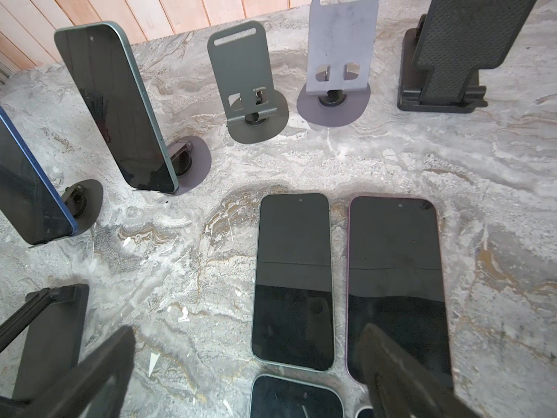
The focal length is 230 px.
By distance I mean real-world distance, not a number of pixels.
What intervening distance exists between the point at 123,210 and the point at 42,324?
15.1 centimetres

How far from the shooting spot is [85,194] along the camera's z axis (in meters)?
0.309

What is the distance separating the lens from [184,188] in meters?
0.287

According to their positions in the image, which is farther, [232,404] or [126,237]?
[126,237]

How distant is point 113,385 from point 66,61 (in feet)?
0.798

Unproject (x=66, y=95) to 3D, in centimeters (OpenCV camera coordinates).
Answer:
(-42.2, -21.0, 41.1)

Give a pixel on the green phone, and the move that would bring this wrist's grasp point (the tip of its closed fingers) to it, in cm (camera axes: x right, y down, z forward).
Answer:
(116,109), offset (-13.9, -13.6, 10.4)

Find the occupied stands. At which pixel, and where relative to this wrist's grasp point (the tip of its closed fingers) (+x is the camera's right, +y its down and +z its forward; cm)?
(83,201), offset (-26.6, -5.9, 20.4)

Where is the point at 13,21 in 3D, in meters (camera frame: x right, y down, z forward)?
(-0.551, -0.366, 0.412)

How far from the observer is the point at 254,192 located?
0.893 feet

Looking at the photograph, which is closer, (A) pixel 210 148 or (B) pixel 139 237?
(B) pixel 139 237

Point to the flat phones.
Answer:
(293,282)

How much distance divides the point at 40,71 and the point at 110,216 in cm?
47.5

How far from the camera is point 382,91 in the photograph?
0.296 m

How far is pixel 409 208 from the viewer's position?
23.2 cm

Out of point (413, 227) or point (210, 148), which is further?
point (210, 148)

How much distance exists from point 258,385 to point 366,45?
0.301 metres

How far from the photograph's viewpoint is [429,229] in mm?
225

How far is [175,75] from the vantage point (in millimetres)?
374

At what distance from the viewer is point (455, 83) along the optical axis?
25.1cm

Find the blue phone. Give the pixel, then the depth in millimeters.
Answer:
(4, 173), 217 millimeters
